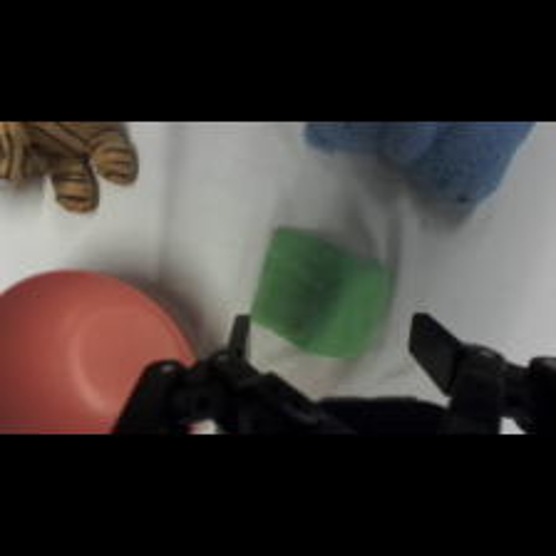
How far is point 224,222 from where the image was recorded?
0.823ft

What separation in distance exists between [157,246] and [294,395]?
0.709 ft

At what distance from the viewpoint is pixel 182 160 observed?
0.247 m

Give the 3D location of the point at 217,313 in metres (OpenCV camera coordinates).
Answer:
(-0.054, 0.028, 0.261)

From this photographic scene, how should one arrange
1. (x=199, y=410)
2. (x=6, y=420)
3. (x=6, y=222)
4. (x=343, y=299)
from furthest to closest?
1. (x=6, y=222)
2. (x=6, y=420)
3. (x=343, y=299)
4. (x=199, y=410)

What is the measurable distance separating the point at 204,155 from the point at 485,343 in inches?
10.94

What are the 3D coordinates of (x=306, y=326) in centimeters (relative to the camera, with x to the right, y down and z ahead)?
(1.9, 3.1, 20.7)

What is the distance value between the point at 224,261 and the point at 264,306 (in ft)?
0.181

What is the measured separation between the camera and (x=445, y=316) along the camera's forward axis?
9.72 inches

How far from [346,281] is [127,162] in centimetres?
19.6

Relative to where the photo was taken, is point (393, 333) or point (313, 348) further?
point (393, 333)

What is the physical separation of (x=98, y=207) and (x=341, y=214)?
207mm

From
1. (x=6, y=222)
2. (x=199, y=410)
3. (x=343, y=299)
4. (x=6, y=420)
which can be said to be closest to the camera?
(x=199, y=410)

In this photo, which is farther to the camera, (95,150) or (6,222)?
(6,222)

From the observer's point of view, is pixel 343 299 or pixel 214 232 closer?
pixel 343 299

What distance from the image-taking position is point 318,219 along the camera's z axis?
24.5 centimetres

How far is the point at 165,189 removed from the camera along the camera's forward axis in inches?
9.91

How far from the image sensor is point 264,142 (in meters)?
0.241

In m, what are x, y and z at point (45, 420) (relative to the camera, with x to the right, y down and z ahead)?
(-0.195, 0.117, 0.251)

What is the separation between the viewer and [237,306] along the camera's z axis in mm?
259

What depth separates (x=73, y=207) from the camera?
24.3 centimetres

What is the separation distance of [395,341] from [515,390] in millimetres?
153

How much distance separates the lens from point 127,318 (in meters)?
0.264
